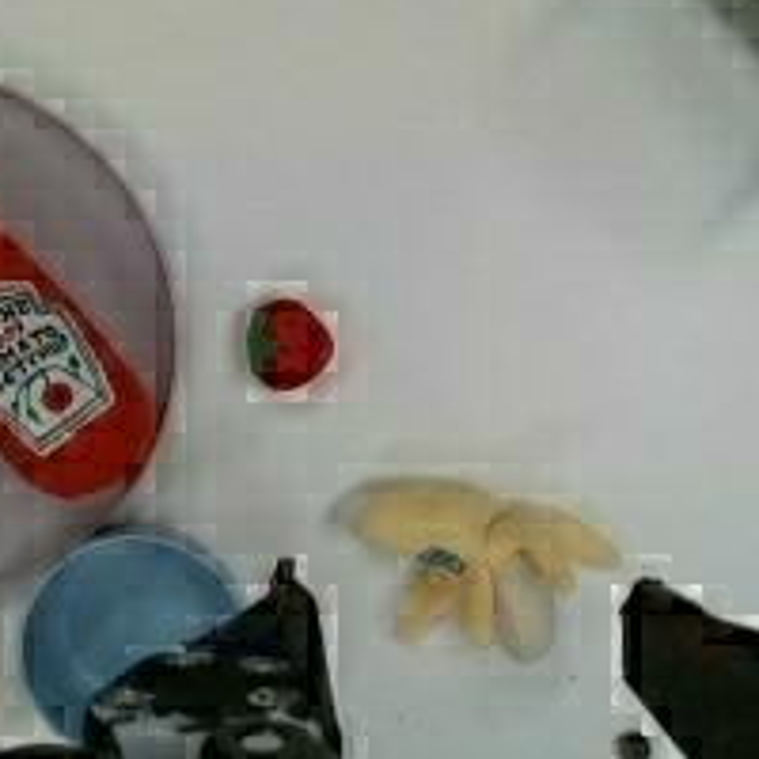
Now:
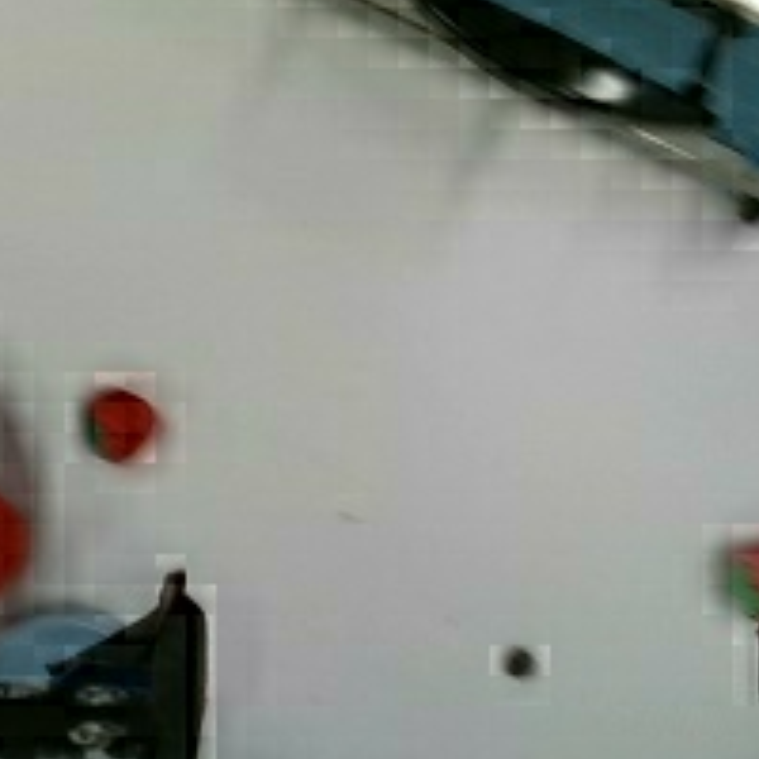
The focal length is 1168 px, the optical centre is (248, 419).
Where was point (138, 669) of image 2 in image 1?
on the gripper
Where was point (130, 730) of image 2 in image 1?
on the gripper
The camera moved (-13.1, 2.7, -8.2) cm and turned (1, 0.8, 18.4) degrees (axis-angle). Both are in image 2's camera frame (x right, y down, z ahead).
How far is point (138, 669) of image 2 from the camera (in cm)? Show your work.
Match in image 1: it moves with the camera, so can't triangulate
Estimated depth ≈ 12.9 cm
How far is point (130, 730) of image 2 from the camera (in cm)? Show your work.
Match in image 1: it moves with the camera, so can't triangulate
Estimated depth ≈ 11.4 cm
